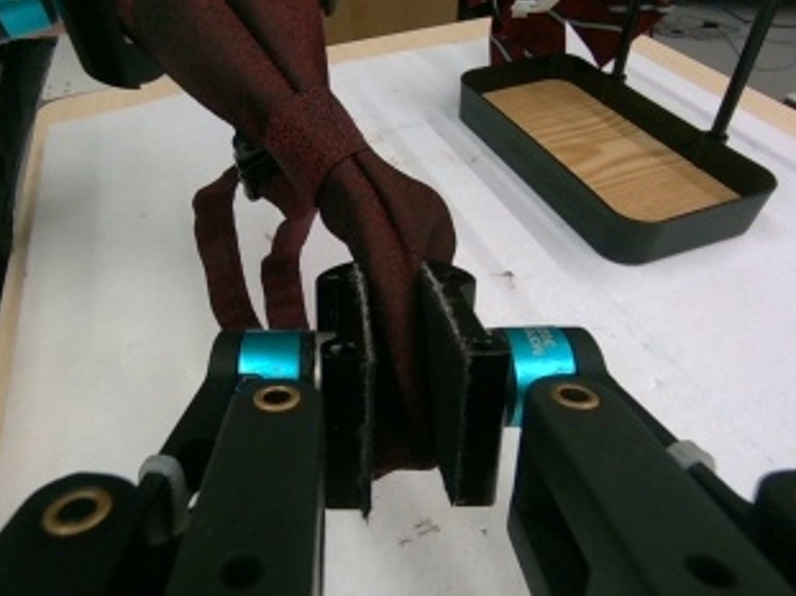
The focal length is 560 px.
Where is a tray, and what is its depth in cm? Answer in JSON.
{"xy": [646, 182], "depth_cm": 33.4}
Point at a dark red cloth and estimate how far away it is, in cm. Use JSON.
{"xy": [229, 34], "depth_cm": 9.3}
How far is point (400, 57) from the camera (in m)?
0.509
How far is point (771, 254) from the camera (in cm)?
29.7
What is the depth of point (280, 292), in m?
0.166
